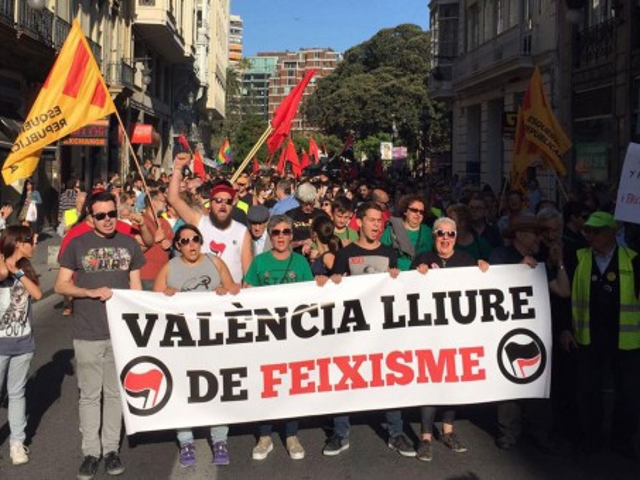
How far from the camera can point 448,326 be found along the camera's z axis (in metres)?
5.78

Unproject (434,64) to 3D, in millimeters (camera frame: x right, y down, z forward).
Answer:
(5235, -8050, 38609)

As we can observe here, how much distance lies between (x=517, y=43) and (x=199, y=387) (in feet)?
72.5

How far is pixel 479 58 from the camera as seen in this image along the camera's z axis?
29.6 metres

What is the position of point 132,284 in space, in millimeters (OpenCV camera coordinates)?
(-1214, 287, 5411)

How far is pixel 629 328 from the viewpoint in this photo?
5.58 m

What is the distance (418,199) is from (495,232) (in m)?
1.30

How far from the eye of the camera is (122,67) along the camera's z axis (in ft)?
101

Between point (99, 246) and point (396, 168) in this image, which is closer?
point (99, 246)

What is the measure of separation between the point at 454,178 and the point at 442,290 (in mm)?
26194

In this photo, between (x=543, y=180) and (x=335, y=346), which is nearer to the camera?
(x=335, y=346)

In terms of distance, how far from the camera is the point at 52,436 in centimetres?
601

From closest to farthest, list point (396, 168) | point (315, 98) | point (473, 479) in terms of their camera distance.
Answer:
point (473, 479) → point (396, 168) → point (315, 98)

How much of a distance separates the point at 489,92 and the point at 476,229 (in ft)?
75.6

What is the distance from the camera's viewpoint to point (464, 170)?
110 feet

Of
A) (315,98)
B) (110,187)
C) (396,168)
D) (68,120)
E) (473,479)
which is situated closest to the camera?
(473,479)

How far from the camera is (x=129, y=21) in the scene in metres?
33.4

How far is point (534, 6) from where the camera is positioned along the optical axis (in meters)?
25.4

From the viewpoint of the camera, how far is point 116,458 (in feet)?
17.4

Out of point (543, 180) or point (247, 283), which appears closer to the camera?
point (247, 283)

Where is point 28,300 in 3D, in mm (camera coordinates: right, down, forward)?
(-1885, 389, 5414)

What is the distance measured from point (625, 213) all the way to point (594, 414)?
149cm

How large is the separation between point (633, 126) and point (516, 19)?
9774 millimetres
